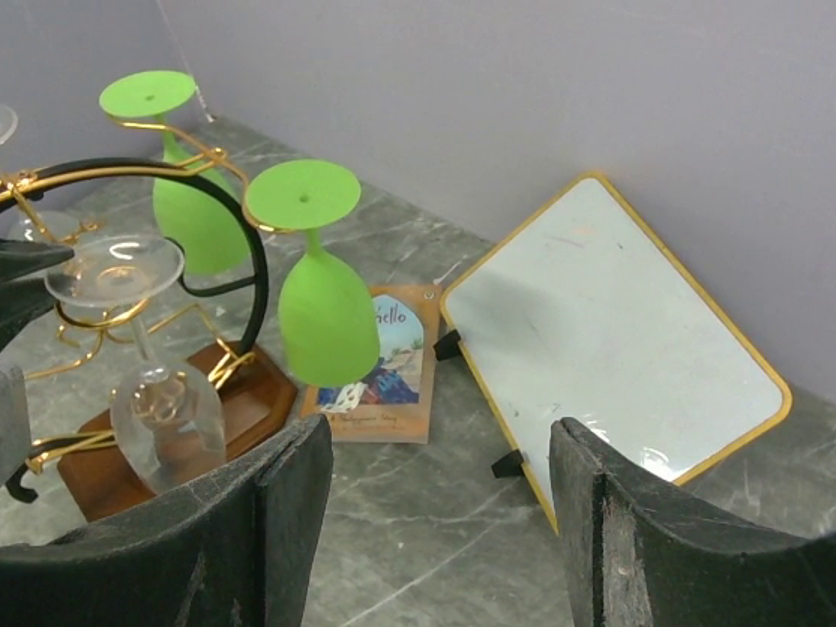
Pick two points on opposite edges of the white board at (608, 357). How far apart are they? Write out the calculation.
Physical size ≈ 20.9 cm
Edge pixels: (510, 439), (697, 284)
Size in pixels = √((697 − 510)² + (439 − 284)²) = 243 px
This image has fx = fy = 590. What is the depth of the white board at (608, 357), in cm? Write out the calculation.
Distance = focal length × physical size ÷ size in pixels = 590 × 20.9 ÷ 243 = 50.7 cm
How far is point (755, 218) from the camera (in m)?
0.50
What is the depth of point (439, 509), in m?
0.53
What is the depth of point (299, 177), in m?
0.41
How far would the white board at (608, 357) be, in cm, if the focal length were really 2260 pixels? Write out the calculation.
Distance = focal length × physical size ÷ size in pixels = 2260 × 20.9 ÷ 243 = 194.4 cm
